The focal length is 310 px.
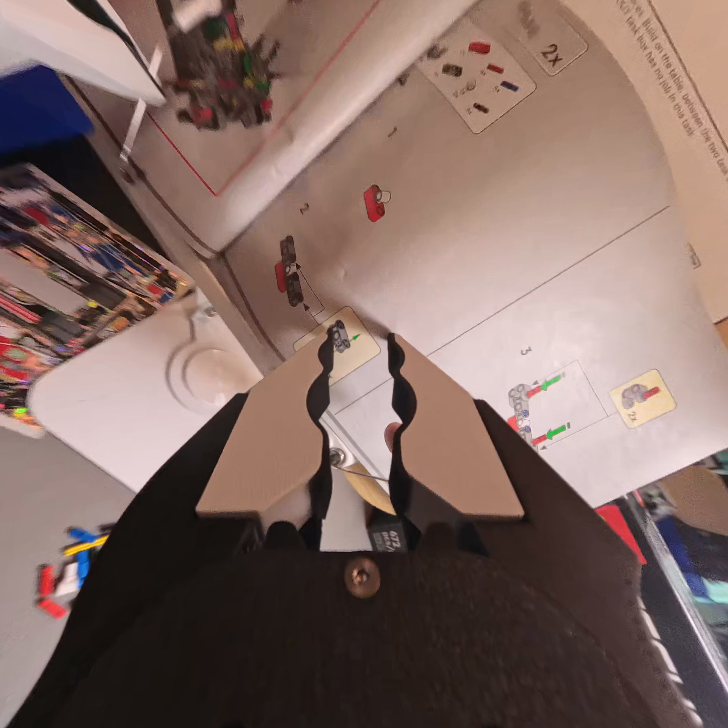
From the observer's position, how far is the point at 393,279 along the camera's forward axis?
0.492 feet

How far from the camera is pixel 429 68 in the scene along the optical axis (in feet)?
0.45

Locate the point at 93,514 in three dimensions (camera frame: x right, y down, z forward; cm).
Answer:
(-19.1, 10.6, 21.5)

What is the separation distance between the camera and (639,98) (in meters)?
0.13

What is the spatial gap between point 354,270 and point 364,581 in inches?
5.09

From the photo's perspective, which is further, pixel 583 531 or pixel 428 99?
pixel 428 99

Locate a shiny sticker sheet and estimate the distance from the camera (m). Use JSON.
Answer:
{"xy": [70, 283], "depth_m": 0.263}

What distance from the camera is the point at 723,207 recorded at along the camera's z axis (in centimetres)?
14.7

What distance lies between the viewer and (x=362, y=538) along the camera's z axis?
14.12 inches

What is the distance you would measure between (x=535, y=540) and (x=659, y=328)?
158 millimetres

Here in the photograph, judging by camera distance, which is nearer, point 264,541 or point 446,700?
point 446,700

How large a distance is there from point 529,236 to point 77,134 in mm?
452

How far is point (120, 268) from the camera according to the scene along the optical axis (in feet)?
0.97

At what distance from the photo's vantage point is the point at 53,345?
0.784 ft

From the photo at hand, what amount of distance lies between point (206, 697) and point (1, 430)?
27.5cm

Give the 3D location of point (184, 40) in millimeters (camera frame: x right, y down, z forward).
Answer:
(-87, -157, 148)

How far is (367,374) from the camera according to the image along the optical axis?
0.16 meters
